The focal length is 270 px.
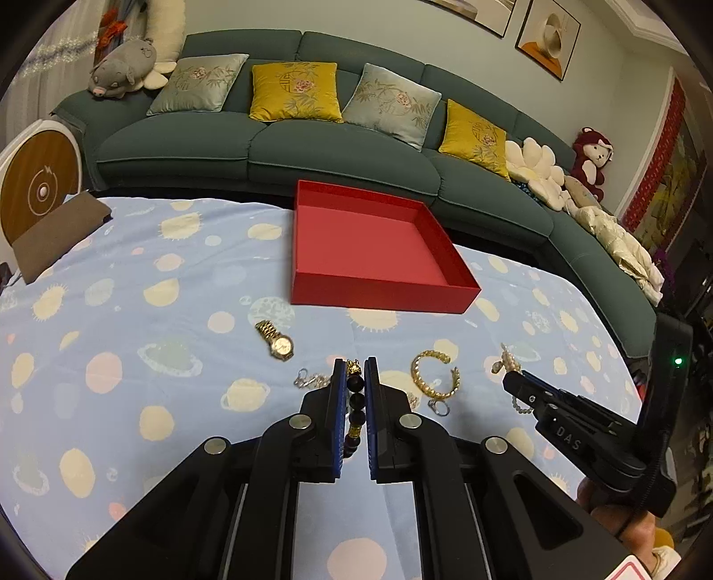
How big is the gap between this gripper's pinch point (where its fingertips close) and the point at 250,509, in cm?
9.4

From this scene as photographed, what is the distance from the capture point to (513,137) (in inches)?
53.59

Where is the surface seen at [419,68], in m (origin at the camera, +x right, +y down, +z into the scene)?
(0.350, -1.314, 1.131)

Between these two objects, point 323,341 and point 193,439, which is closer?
point 193,439

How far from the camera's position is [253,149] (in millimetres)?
788

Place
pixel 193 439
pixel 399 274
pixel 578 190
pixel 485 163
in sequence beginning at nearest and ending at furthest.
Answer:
pixel 193 439 < pixel 399 274 < pixel 485 163 < pixel 578 190

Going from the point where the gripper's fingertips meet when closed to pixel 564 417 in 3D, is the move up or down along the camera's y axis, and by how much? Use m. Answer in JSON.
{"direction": "down", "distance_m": 0.031}

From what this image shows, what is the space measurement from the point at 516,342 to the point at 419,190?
74.4cm

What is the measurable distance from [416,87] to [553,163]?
1112 millimetres

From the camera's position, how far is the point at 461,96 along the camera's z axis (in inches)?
47.66

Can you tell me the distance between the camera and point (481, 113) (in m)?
1.273

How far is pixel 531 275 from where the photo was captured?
1.795ft

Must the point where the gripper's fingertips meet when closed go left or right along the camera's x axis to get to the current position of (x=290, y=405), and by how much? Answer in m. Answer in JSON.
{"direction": "left", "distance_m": 0.059}

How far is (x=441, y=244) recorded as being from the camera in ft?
1.439

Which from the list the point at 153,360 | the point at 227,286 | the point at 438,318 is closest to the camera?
the point at 153,360

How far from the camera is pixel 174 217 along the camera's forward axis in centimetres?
34.6

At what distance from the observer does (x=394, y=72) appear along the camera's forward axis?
3.698ft

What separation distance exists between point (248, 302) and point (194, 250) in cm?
12.2

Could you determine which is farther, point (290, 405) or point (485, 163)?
point (485, 163)

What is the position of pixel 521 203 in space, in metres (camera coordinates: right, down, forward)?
(0.758, -0.447, 1.062)

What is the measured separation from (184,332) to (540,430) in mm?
311

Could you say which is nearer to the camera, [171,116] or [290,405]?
[290,405]

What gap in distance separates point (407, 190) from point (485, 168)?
1.989 ft

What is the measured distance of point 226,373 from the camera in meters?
0.227

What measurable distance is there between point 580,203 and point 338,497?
2.048 metres

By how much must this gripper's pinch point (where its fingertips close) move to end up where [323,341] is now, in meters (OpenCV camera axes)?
(-0.036, 0.009, 0.153)

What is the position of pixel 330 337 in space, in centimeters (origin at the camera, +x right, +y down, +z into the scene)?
(-2.9, 4.0, 29.0)
